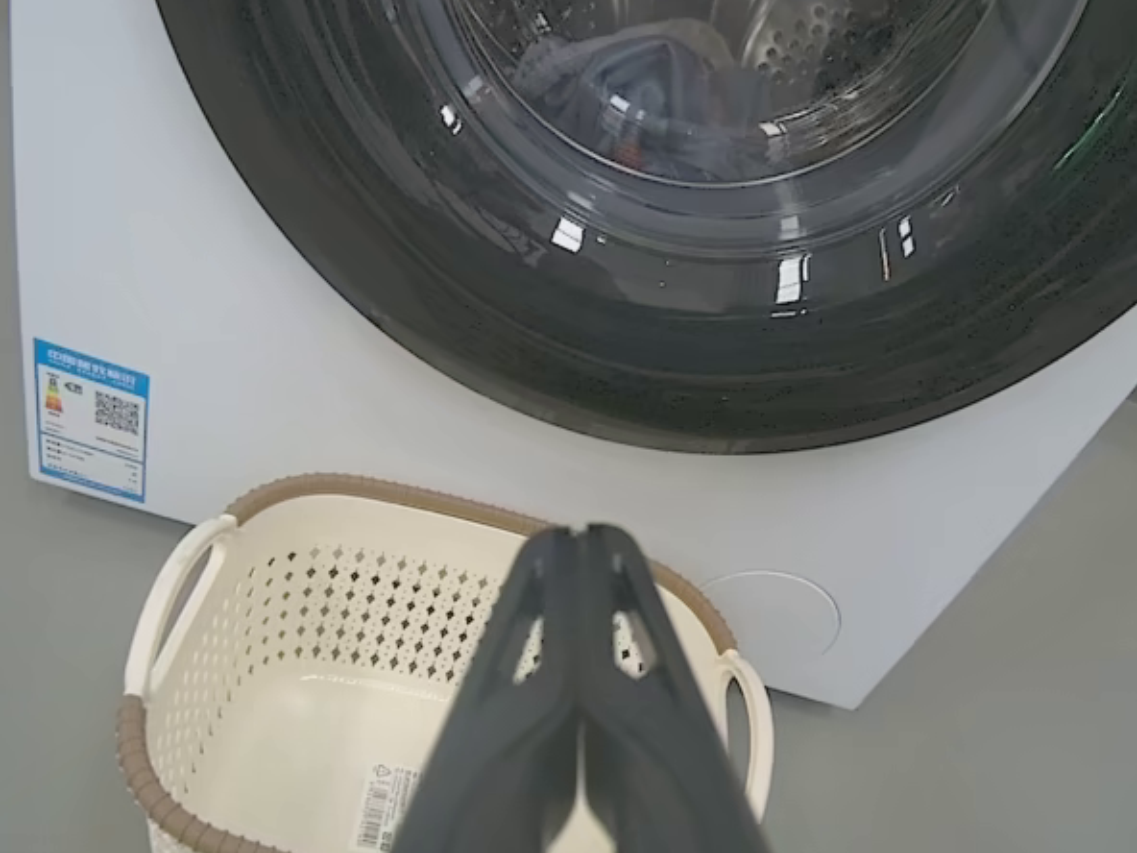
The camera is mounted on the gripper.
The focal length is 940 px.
Operator: Does the small blue label measure wider than 0.04 meters across? Write 1 for yes and 0 for no.
Robot: 1
Operator: Where along the depth axis is the small blue label, counting from the camera? No need to be exact.
Robot: 0.52 meters
